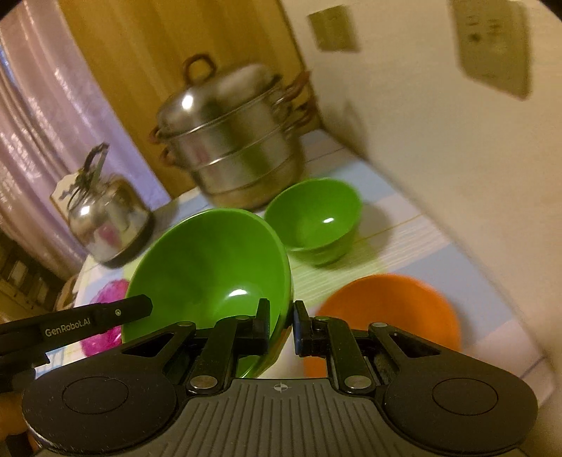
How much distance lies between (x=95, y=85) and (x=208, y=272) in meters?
1.613

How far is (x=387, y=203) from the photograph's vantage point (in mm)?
435

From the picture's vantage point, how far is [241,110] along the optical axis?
403mm

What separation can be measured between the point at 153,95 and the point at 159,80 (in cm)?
4.4

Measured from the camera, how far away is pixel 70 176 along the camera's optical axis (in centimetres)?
124.1

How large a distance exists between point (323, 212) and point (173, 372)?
391 millimetres

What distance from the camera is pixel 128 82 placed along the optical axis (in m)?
0.493

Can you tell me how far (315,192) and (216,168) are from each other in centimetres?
19.1

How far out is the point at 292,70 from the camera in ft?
1.959

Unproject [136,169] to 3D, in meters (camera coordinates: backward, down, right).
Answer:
(-1.443, -0.461, -0.895)

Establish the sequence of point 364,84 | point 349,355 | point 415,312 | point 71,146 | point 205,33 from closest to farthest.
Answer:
point 349,355 → point 415,312 → point 364,84 → point 205,33 → point 71,146

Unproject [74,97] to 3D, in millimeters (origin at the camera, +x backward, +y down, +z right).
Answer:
(-1019, -858, -1204)

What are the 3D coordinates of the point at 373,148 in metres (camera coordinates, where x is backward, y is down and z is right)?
(-0.489, -0.193, 0.197)

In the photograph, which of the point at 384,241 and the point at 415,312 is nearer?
the point at 415,312

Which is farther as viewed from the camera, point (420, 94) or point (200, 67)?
point (200, 67)

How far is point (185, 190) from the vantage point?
0.740 metres

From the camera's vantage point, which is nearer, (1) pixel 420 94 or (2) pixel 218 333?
(2) pixel 218 333

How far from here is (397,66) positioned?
0.272 m

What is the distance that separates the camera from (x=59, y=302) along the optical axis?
157.4 cm

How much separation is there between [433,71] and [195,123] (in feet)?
1.249

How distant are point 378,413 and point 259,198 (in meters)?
0.495

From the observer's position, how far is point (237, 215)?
0.579ft

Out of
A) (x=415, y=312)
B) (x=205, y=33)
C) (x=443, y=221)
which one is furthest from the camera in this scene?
(x=205, y=33)
